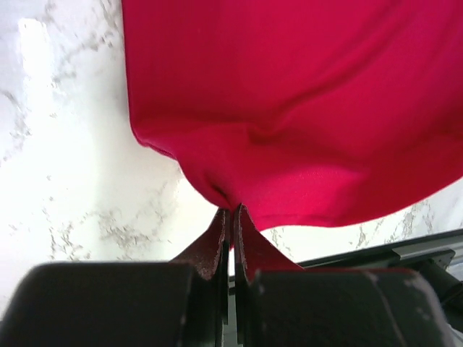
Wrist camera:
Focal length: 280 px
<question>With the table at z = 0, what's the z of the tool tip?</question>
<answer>11.0 centimeters</answer>
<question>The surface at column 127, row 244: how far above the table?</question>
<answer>0.0 centimeters</answer>
